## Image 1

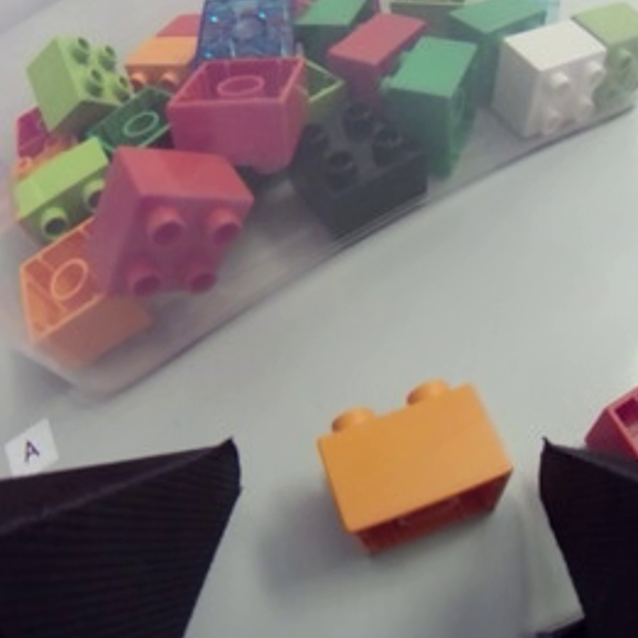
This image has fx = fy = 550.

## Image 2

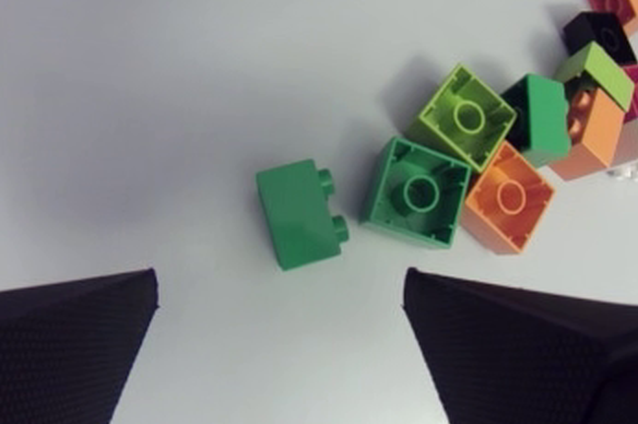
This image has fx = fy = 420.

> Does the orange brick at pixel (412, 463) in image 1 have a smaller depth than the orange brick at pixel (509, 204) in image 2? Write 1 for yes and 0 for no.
1
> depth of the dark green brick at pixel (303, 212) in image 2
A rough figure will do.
Approx. 0.13 m.
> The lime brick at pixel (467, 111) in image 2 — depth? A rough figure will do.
Approx. 0.15 m.
